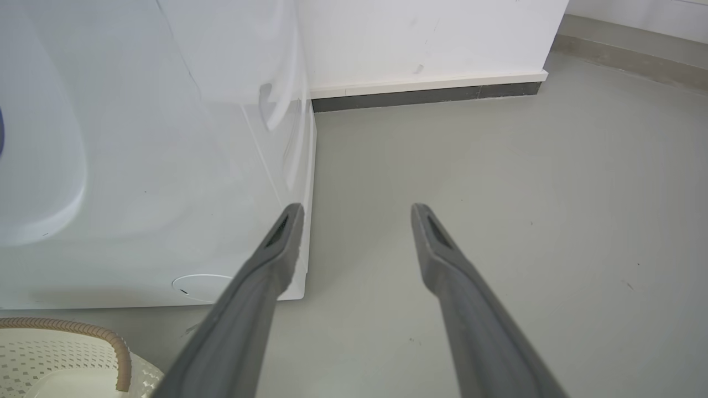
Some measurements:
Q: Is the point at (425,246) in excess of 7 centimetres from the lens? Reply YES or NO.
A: YES
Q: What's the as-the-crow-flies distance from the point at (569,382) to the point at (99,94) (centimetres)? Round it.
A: 59
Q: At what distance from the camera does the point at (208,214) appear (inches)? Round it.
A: 10
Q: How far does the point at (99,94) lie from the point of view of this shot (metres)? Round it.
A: 0.17
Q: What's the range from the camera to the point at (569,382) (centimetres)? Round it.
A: 36
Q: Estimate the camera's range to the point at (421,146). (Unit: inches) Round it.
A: 28
